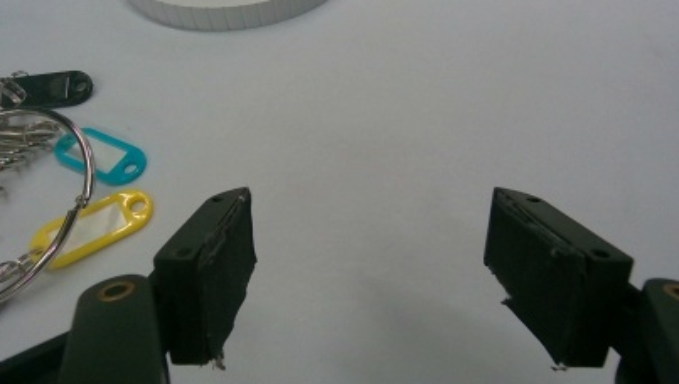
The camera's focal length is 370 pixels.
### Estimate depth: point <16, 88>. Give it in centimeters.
18.8 centimeters

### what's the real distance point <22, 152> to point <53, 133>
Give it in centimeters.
1.5 centimeters

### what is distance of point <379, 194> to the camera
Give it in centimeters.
16.5 centimeters

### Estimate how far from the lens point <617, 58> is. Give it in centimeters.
21.3 centimeters

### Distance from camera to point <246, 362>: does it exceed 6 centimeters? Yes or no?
yes

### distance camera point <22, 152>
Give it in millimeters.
171 millimeters

